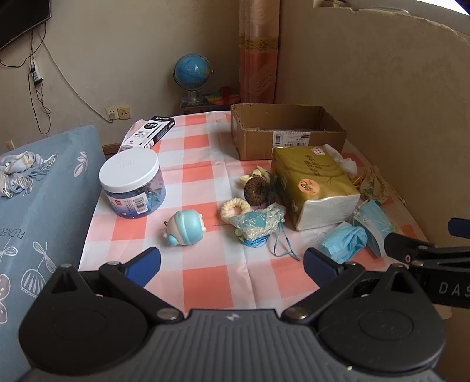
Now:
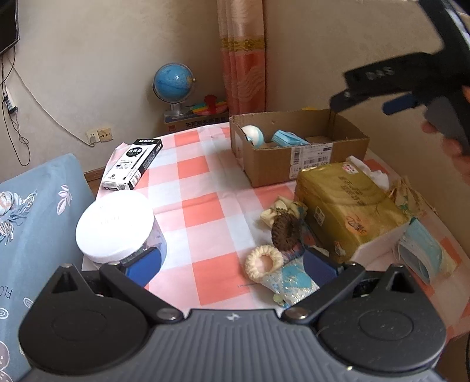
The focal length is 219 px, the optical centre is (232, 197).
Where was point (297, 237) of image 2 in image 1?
[265, 197]
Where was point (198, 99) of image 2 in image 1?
[214, 89]
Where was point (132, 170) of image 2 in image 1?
[147, 139]
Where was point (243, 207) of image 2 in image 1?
[229, 172]
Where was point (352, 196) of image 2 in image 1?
[311, 168]
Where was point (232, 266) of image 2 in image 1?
[211, 211]
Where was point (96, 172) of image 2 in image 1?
[111, 147]
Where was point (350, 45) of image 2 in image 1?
[345, 52]
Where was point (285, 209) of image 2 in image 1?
[260, 175]
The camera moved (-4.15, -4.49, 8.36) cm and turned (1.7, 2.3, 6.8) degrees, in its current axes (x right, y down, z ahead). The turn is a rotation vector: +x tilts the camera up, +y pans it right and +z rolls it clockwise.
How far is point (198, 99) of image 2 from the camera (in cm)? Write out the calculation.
Same point in image 1: (214, 89)
Lens distortion: too large to triangulate
Depth ≈ 121.0 cm
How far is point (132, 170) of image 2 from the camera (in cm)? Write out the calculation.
Same point in image 1: (147, 139)
Lens distortion: too large to triangulate
Depth ≈ 36.8 cm
